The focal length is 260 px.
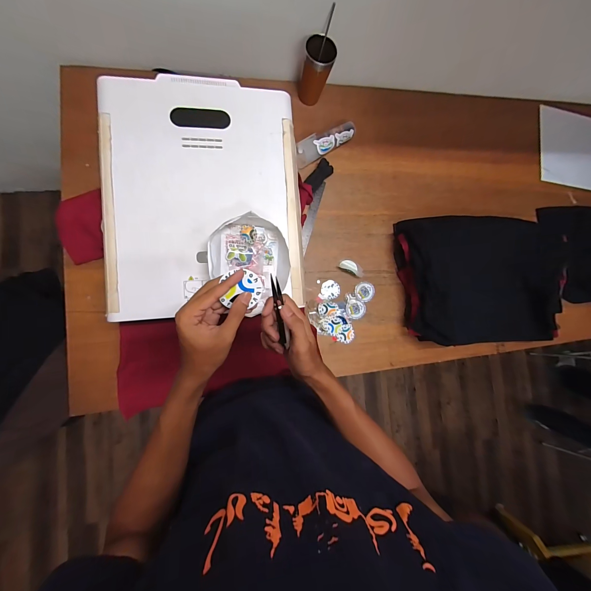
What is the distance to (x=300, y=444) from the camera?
0.358 metres

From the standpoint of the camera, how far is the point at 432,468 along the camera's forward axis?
1.578 metres

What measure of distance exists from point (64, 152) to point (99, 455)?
4.515 ft

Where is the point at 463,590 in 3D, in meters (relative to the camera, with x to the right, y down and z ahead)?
(0.135, 0.238, 0.213)

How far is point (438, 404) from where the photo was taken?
1728 mm

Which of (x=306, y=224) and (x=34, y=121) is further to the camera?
(x=34, y=121)

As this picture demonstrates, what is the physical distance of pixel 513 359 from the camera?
1767 millimetres

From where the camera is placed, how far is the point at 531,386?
1.806m

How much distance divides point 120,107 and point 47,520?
1750 mm

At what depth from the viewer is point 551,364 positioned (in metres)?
1.816

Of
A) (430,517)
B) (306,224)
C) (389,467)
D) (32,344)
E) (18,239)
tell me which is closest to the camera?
(430,517)

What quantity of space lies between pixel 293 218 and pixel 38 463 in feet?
5.316

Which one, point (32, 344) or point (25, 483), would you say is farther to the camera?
point (25, 483)

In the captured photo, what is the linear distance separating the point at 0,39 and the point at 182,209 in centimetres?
159.2

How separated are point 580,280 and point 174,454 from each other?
143.6 centimetres

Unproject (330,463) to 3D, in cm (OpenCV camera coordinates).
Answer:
(4.6, 21.7, 34.3)

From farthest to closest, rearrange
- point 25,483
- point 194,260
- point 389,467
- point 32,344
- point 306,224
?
point 25,483, point 32,344, point 306,224, point 194,260, point 389,467

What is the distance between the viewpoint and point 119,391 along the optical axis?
63.9 cm

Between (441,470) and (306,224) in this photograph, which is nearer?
(306,224)

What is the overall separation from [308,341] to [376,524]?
204 mm

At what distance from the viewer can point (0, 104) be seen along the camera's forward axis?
123.0 cm

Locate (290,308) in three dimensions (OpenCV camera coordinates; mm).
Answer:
(-8, 18, 373)

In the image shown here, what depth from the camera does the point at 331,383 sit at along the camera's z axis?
39.5 cm
